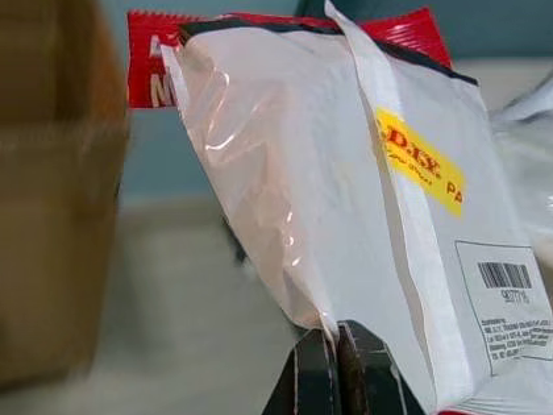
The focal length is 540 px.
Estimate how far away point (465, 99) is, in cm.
18.9
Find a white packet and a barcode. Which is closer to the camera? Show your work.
White packet: pixel (414, 249), depth ≈ 13.8 cm
Barcode: pixel (498, 274), depth ≈ 16.0 cm
Comparison: 13.8 < 16.0
Closer to the camera: white packet
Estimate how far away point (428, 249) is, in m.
0.141
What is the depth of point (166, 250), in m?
0.861
